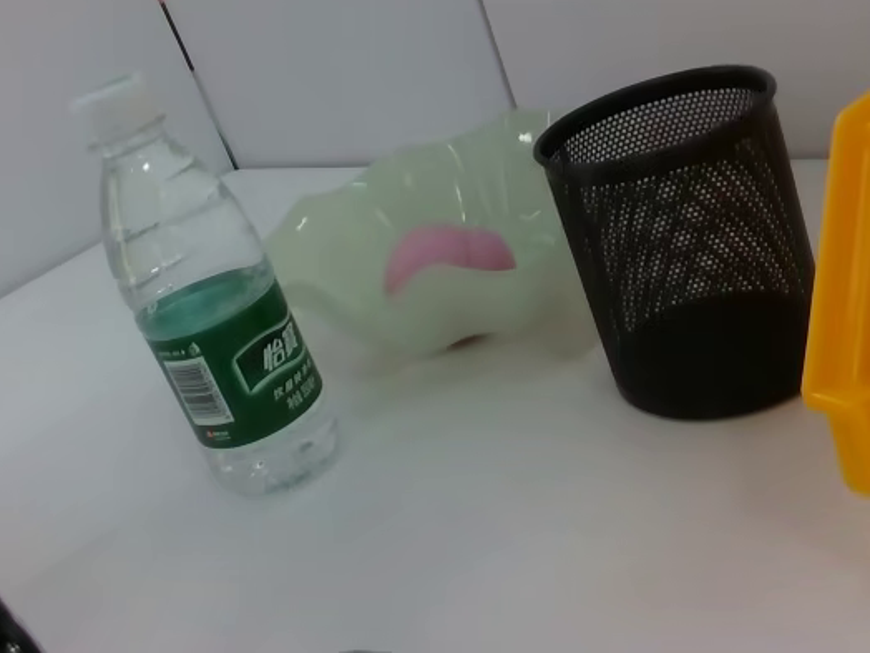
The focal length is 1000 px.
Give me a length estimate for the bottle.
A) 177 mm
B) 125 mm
A
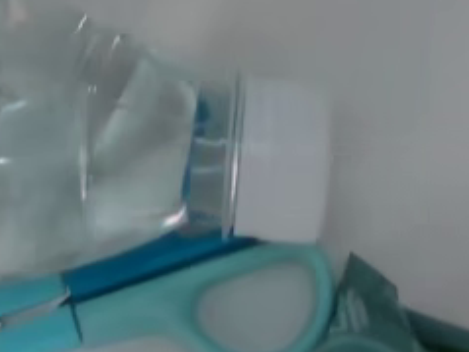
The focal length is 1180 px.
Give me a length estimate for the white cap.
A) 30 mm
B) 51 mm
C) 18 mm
A
